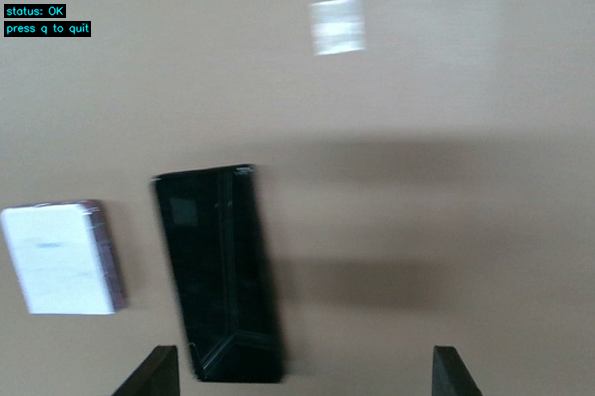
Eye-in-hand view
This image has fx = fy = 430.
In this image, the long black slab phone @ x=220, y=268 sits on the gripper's left.
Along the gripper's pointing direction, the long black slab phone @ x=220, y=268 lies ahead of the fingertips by 130mm.
